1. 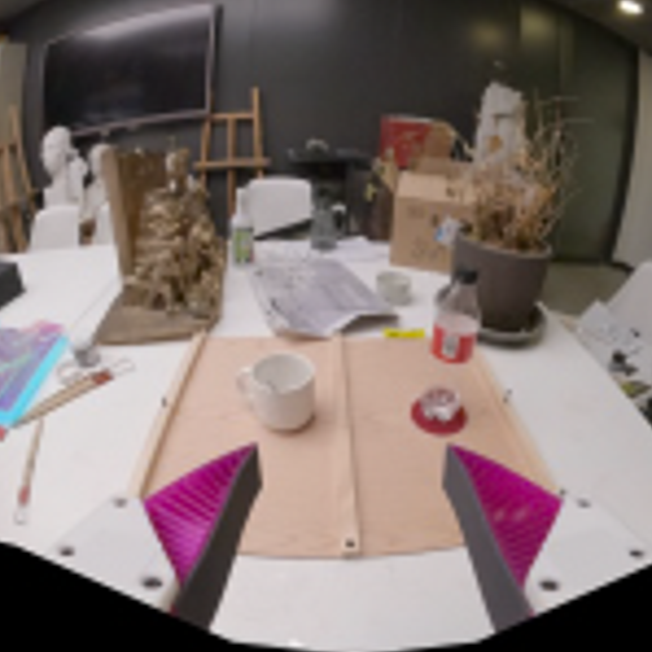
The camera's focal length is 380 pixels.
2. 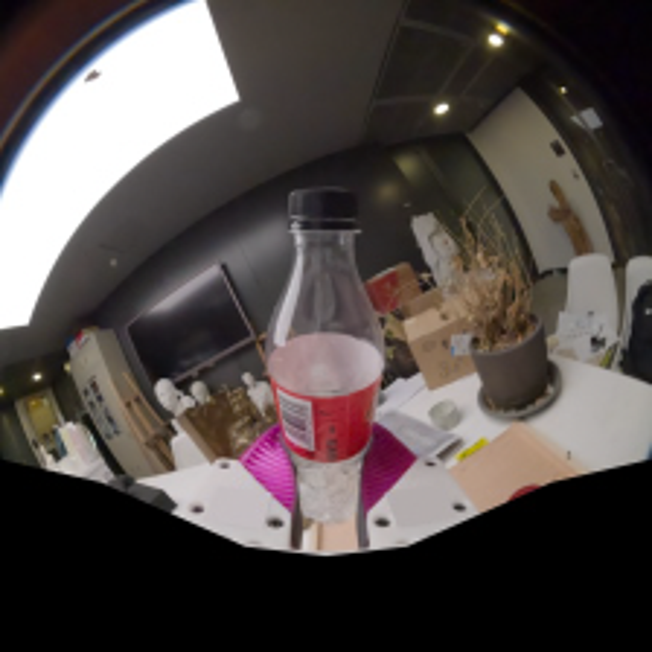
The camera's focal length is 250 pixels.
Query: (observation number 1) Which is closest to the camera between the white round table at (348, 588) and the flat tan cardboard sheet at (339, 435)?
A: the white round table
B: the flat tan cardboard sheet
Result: A: the white round table
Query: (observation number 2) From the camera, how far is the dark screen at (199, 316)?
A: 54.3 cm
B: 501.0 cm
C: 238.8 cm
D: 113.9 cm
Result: C: 238.8 cm
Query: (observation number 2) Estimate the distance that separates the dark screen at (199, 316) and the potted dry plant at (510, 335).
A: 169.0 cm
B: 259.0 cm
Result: B: 259.0 cm
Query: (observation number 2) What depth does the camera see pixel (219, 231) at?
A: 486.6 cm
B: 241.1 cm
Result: B: 241.1 cm
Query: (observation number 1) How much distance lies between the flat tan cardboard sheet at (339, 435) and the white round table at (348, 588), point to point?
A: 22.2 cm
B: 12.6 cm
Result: A: 22.2 cm
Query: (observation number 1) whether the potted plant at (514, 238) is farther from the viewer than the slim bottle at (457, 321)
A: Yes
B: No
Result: A: Yes
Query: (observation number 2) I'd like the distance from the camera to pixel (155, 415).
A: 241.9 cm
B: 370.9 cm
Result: A: 241.9 cm
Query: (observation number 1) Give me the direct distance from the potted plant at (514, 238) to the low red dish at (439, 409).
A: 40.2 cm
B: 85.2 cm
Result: A: 40.2 cm
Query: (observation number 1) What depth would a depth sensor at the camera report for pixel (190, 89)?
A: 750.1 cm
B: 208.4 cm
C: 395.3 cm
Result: B: 208.4 cm
